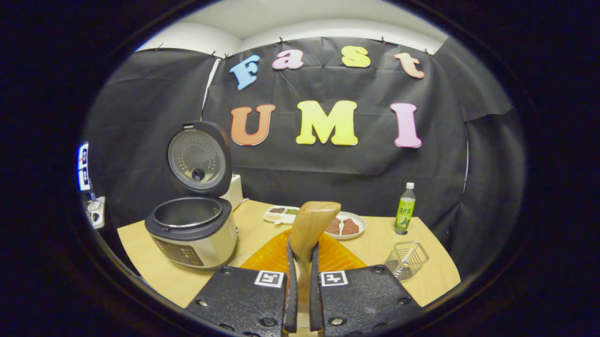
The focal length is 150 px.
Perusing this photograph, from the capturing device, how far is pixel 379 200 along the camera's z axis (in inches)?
29.20

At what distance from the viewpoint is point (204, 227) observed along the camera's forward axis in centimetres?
24.8

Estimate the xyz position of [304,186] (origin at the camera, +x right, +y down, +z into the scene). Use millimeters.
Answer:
(22, 92, 847)

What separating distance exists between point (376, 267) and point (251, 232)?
50.9 centimetres

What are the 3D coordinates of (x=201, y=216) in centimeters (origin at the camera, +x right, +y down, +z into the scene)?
(-32.9, 16.5, 40.0)

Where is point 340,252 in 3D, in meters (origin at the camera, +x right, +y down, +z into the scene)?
(0.029, 0.068, 0.095)

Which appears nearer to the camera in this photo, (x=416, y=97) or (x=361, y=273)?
(x=361, y=273)

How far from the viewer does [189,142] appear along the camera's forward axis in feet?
1.120

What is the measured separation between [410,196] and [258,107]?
937 millimetres

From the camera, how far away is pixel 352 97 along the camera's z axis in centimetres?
75.1

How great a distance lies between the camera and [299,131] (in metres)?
0.838

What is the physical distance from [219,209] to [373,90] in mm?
1003

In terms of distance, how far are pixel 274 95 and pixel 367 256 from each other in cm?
101.7

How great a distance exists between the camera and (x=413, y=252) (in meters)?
0.227

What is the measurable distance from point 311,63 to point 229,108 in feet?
2.133

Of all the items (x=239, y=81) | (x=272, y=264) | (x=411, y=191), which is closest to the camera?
(x=272, y=264)

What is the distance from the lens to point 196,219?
399mm

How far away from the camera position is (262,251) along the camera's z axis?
9.6cm

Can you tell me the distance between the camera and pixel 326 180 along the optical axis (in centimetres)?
81.9

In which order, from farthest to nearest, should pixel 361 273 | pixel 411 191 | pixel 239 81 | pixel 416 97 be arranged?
pixel 239 81, pixel 416 97, pixel 411 191, pixel 361 273

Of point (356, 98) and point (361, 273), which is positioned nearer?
point (361, 273)

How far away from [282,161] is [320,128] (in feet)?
0.990

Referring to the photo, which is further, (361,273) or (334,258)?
(334,258)
